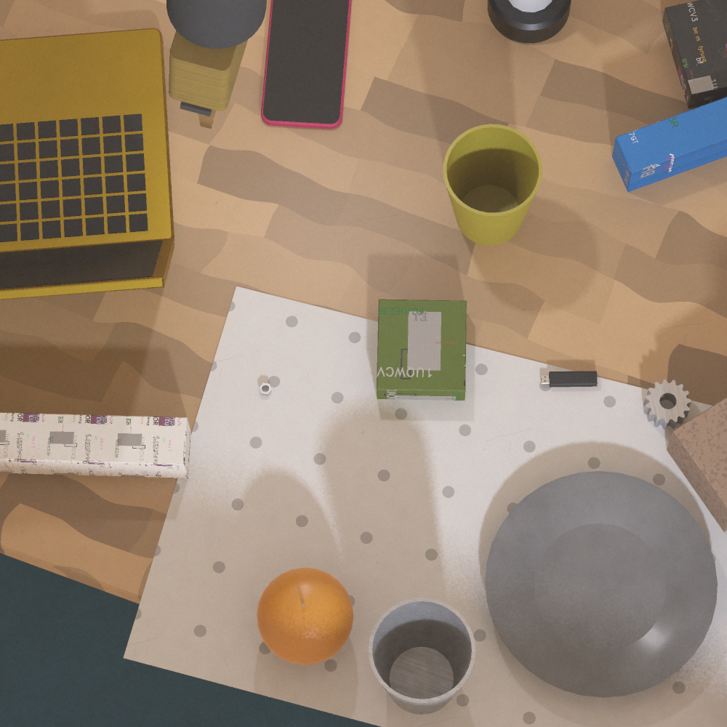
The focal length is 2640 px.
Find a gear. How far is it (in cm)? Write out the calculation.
Pixel: (663, 413)
Opposite edges: (660, 424), (674, 380)
Size in pixels = sqrt((674 - 660)**2 + (424 - 380)**2) = 46 px
Actual size ~ 3.9 cm
Distance = focal length * actual size / size in pixels = 2640 * 3.9 / 46 = 223.8 cm
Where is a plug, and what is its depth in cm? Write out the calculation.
Pixel: (571, 379)
Opposite edges: (541, 379), (597, 378)
Size in pixels = sqrt((597 - 541)**2 + (379 - 378)**2) = 56 px
Actual size ~ 4.8 cm
Distance = focal length * actual size / size in pixels = 2640 * 4.8 / 56 = 226.3 cm
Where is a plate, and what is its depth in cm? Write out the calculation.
Pixel: (601, 584)
Opposite edges: (519, 502), (682, 665)
Size in pixels = sqrt((682 - 519)**2 + (665 - 502)**2) = 231 px
Actual size ~ 19.1 cm
Distance = focal length * actual size / size in pixels = 2640 * 19.1 / 231 = 218.3 cm
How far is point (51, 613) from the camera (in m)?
2.828
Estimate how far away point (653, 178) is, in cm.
230.9
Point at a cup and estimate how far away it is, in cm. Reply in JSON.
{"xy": [422, 653], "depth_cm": 218.7}
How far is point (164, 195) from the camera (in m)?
2.313
